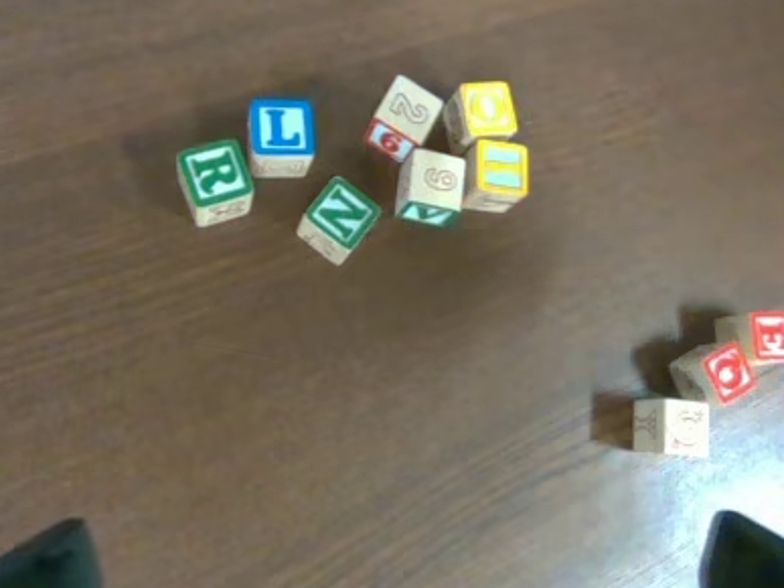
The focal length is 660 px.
Is the gap between the fingertips and the neighbour cube at (428,203) smaller than 0.1 metres? Write 1 for yes and 0 for no.
0
To center the gripper on the blue-faced cube at (284,134), go left or right?
left
How much more must the gripper move forward for its fingers to be level with the blue-faced cube at (284,134)?
0.269 metres
